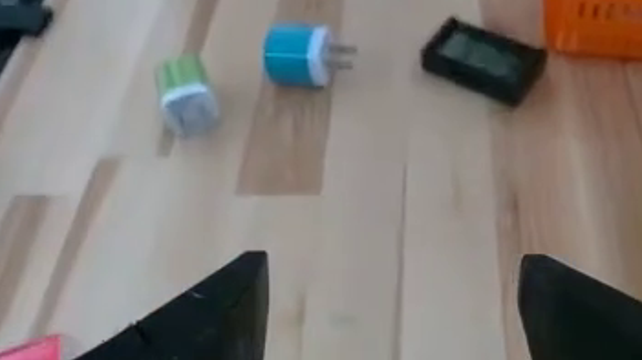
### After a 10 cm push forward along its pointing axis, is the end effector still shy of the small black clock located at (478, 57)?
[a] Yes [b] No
[a] Yes

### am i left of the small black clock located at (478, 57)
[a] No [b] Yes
[b] Yes

